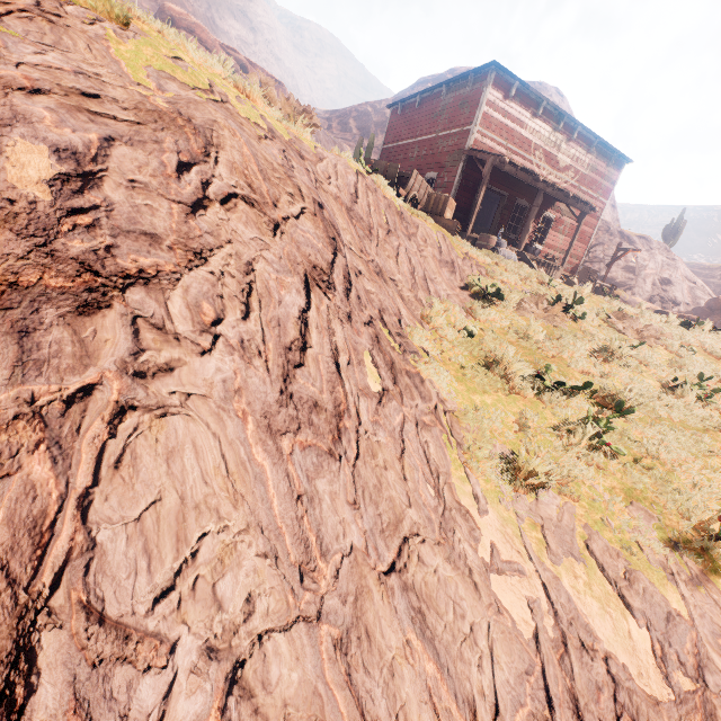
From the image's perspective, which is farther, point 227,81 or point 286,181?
point 227,81

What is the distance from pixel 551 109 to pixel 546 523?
18.8m

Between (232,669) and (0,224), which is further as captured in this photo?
(0,224)

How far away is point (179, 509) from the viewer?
4.89 ft

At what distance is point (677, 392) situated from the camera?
6.32 meters

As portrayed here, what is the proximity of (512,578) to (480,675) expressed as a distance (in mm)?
726

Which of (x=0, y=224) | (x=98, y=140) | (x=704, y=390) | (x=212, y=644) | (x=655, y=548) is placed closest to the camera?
(x=212, y=644)

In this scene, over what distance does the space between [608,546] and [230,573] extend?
11.1ft

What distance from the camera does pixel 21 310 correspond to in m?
1.41

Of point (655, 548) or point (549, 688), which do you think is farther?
point (655, 548)

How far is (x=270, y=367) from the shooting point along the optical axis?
2133 millimetres

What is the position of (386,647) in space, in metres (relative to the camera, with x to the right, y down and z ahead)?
(0.14, 1.57, 1.97)

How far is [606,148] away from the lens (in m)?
17.9

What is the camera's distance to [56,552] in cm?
120

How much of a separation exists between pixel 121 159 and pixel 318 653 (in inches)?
113

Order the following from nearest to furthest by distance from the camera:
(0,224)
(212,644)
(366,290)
1. (212,644)
2. (0,224)
3. (366,290)

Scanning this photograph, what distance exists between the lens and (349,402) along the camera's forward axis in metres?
2.75

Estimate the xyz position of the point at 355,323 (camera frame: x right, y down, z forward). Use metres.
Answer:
(-0.05, -0.36, 3.51)

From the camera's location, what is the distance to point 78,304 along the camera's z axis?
1532 millimetres

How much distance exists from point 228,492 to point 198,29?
58.9 m

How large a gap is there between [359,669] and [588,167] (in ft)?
74.2

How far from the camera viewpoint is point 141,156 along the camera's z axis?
228 centimetres

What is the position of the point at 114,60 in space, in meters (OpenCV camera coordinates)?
(-2.07, -2.52, 3.03)
